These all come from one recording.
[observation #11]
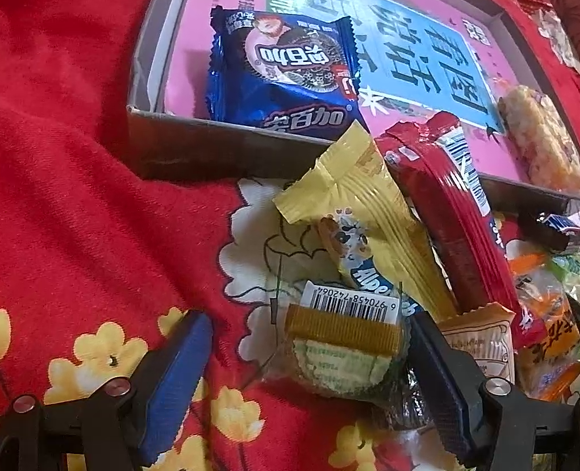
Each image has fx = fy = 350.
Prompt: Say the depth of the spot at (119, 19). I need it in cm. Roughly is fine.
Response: 13 centimetres

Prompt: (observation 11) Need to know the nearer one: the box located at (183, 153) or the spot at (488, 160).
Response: The box located at (183, 153)

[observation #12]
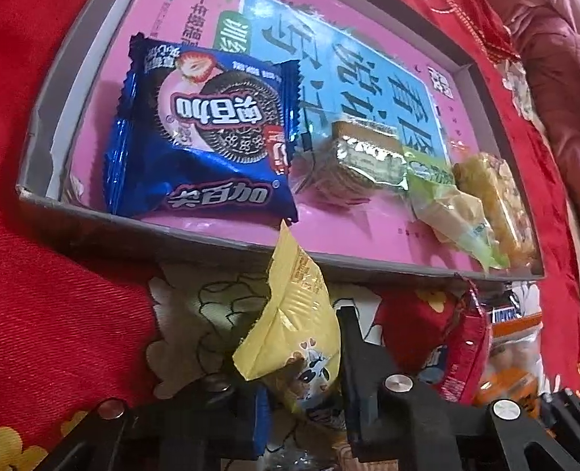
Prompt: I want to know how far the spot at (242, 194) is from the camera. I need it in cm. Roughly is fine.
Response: 11 centimetres

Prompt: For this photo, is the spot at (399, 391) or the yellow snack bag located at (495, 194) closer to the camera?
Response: The spot at (399, 391)

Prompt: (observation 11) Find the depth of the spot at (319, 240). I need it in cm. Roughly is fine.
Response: 13 centimetres

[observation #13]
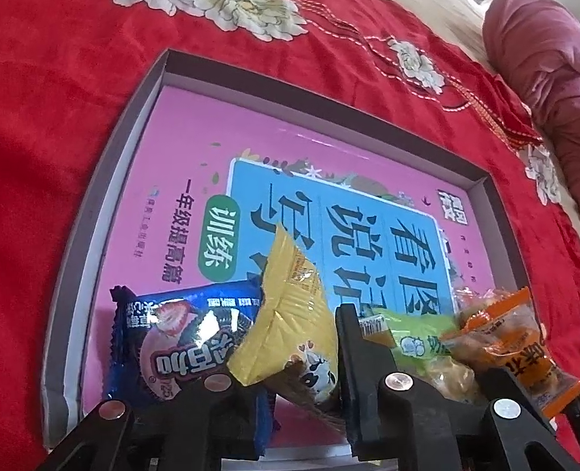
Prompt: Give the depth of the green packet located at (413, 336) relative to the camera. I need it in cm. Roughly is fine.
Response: 18 centimetres

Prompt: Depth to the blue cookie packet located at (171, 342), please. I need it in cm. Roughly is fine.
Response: 12 centimetres

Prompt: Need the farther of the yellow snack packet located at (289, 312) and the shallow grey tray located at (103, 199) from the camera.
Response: The shallow grey tray

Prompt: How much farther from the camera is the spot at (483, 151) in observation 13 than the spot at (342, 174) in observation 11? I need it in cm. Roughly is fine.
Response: 26 centimetres

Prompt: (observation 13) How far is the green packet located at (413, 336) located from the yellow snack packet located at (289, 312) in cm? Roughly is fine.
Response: 12 centimetres

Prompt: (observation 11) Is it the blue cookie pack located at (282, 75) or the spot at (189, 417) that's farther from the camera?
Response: The blue cookie pack located at (282, 75)

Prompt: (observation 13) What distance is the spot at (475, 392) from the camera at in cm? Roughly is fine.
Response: 15 centimetres

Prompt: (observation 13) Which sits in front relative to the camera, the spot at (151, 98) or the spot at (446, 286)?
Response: The spot at (151, 98)

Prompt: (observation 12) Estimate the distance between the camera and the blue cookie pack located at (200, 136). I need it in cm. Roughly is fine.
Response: 10 centimetres

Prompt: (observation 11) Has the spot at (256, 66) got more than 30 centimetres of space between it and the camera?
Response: Nope

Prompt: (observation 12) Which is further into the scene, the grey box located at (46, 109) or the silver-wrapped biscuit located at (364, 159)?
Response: The silver-wrapped biscuit

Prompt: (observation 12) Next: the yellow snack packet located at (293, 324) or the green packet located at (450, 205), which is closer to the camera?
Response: The yellow snack packet

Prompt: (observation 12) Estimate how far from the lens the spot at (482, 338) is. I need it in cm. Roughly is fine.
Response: 12 centimetres

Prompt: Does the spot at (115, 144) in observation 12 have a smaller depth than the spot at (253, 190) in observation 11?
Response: Yep

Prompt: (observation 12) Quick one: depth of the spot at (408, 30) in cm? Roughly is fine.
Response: 26 centimetres

